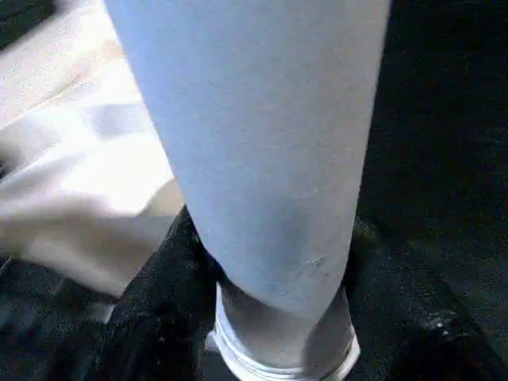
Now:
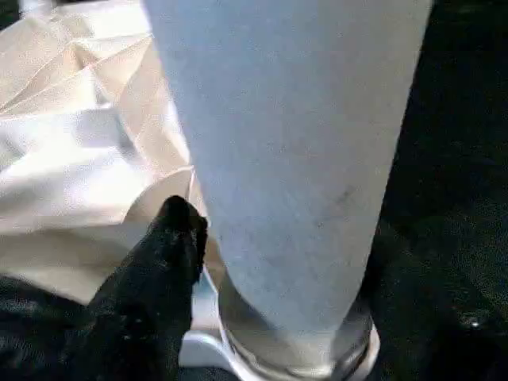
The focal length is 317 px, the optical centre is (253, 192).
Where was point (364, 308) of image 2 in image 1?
on the gripper
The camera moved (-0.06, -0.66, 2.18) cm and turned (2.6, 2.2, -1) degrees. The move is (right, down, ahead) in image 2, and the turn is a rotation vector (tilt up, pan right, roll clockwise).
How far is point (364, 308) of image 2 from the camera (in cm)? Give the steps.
Same point in image 1: it moves with the camera, so can't triangulate
Estimated depth ≈ 8.8 cm
